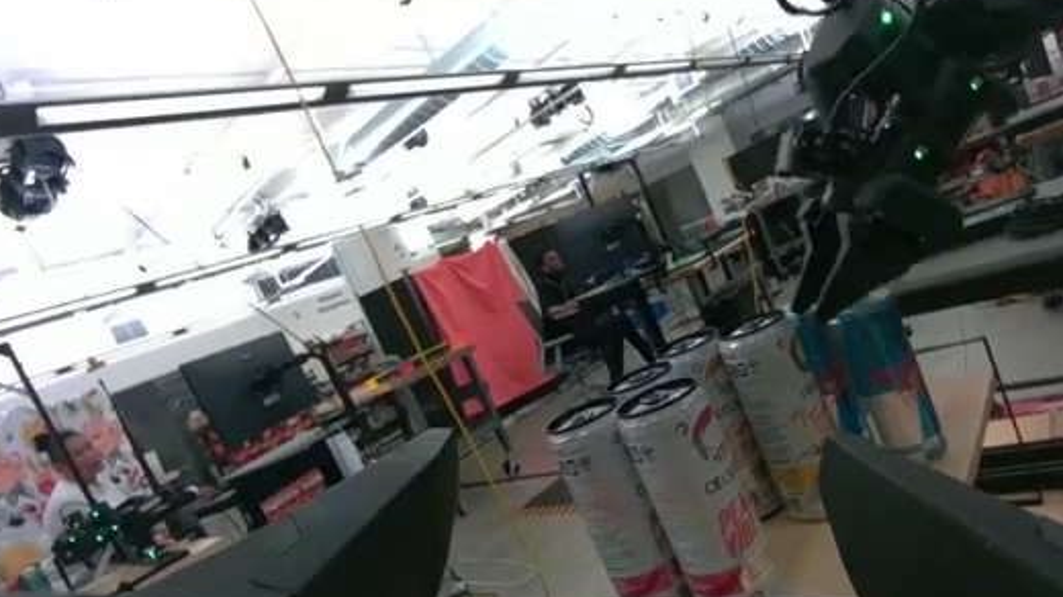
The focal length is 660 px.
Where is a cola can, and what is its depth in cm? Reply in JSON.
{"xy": [786, 409], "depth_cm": 47.9}
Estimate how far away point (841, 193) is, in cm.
48.8
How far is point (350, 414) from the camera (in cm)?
332.4
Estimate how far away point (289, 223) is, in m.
4.71
